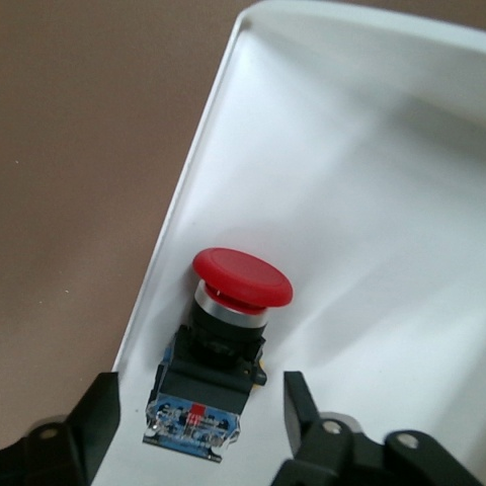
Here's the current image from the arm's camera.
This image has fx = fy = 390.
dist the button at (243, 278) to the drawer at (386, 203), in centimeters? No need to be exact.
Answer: It's about 7 centimeters.
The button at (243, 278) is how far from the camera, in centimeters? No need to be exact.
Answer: I'd say 14 centimeters.
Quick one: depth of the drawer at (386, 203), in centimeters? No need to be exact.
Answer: Depth: 16 centimeters.
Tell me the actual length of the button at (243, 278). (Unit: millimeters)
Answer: It's 37 millimeters long.
